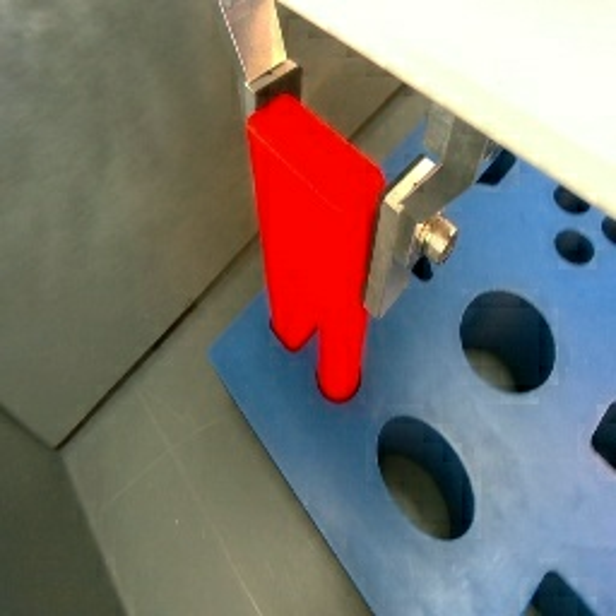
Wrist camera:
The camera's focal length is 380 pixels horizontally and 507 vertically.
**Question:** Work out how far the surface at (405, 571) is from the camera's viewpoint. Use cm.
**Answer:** 14.8 cm.

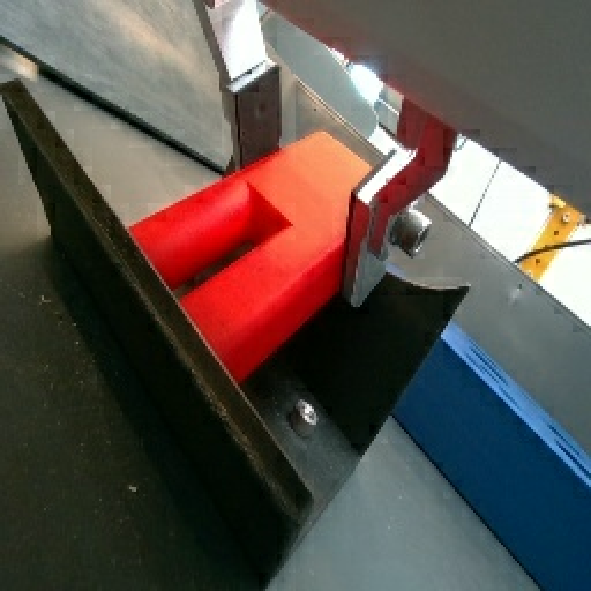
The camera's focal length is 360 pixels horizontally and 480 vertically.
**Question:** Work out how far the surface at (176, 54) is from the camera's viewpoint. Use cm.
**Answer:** 37.6 cm.

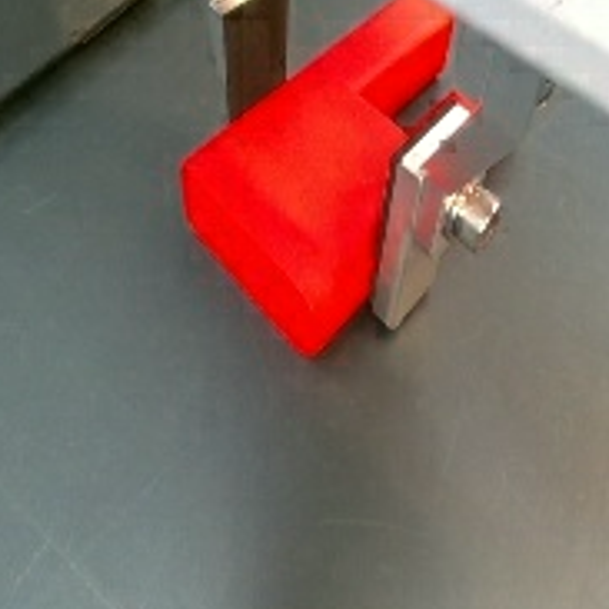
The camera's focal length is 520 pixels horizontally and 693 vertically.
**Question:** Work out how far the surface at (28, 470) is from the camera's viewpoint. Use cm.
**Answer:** 11.5 cm.

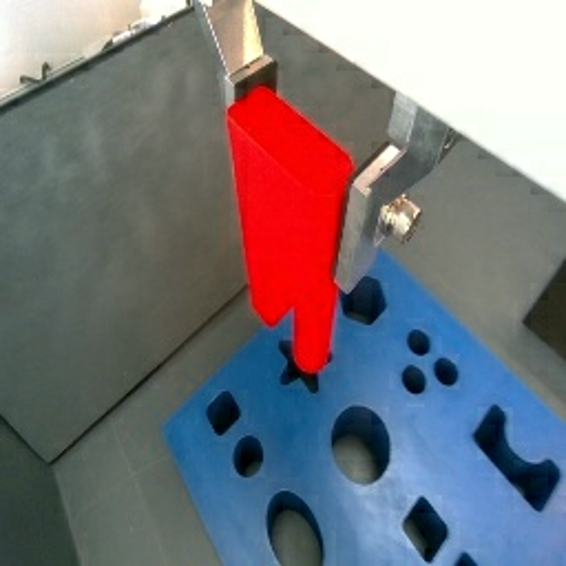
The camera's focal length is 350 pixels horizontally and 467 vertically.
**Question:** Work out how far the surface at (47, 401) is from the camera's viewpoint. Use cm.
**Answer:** 30.2 cm.

